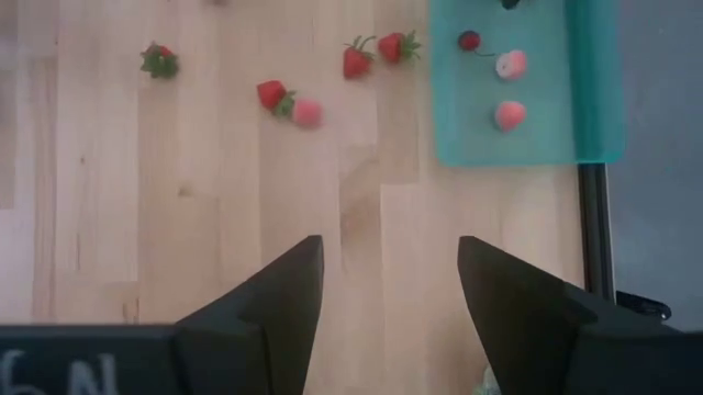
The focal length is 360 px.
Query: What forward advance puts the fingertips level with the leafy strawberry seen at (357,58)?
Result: 33.5 centimetres
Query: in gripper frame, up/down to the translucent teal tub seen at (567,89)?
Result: 2.7 centimetres up
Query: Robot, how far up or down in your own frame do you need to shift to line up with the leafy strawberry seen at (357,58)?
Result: 6.1 centimetres up
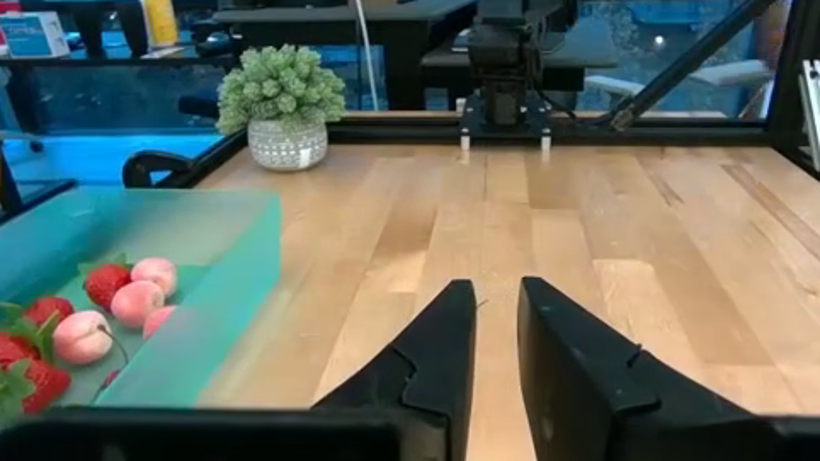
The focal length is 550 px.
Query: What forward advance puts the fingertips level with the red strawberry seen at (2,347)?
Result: 17.8 centimetres
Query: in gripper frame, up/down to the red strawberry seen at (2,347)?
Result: 13.3 centimetres down
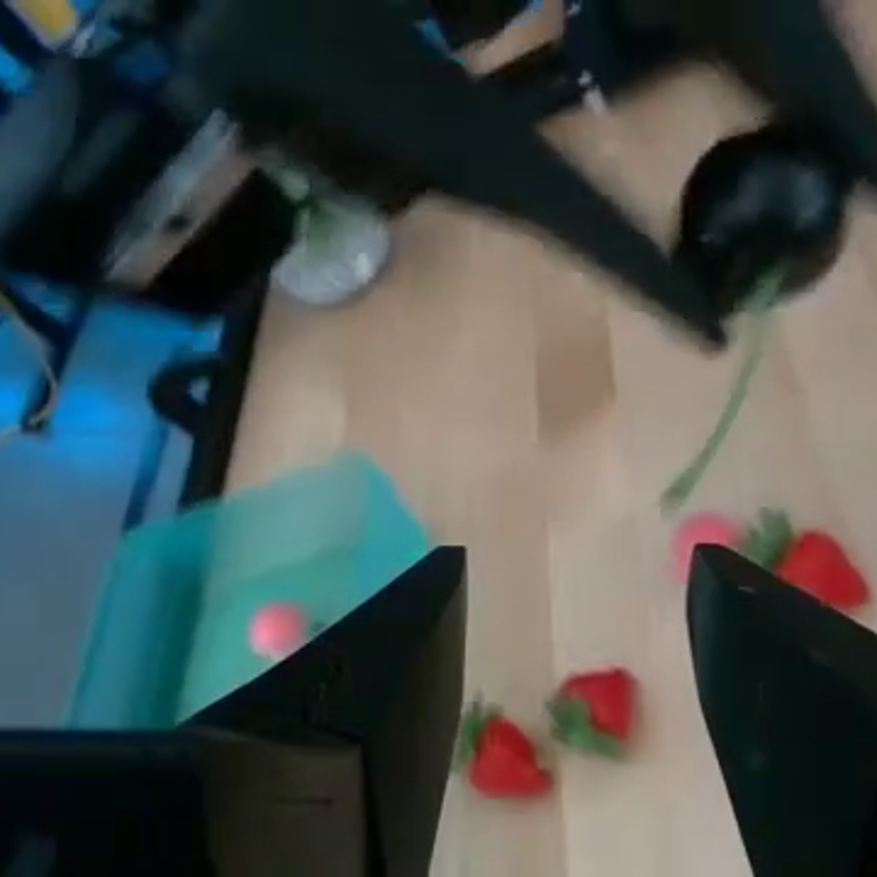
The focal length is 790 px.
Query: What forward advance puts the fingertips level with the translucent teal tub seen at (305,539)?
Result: 32.1 centimetres
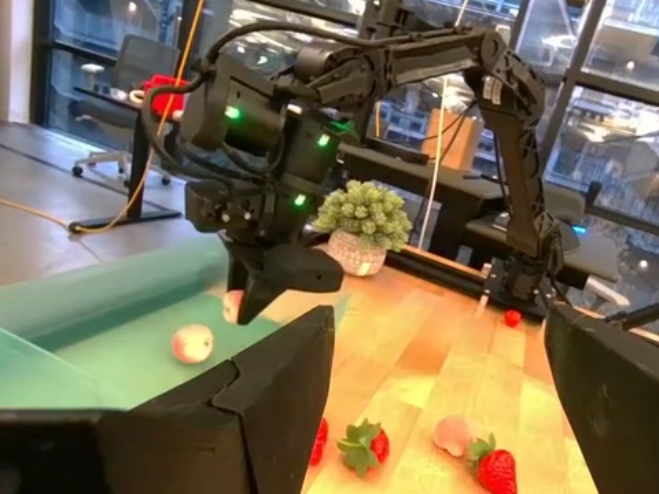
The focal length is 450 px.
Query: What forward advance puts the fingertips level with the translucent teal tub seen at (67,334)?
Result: 22.2 centimetres
